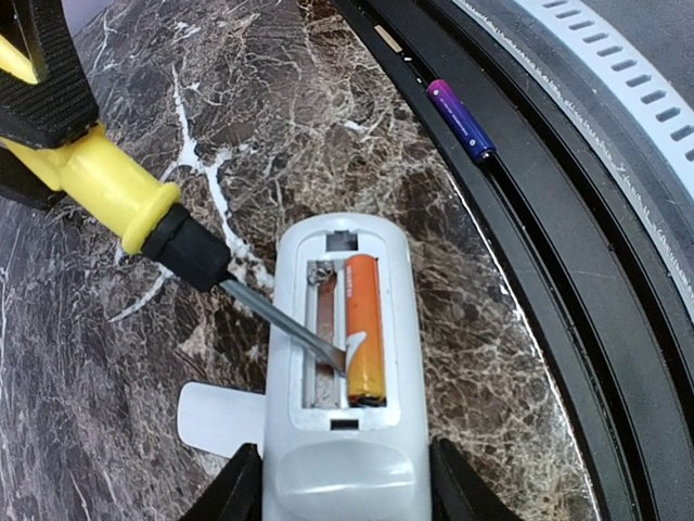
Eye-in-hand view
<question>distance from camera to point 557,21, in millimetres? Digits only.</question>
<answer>142</answer>
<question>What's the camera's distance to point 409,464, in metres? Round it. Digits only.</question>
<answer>0.08</answer>
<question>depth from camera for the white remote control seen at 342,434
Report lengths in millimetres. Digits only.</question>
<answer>84</answer>
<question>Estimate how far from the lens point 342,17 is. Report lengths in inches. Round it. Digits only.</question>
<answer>7</answer>
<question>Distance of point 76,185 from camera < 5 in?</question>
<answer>yes</answer>
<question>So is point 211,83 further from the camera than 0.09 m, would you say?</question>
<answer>yes</answer>
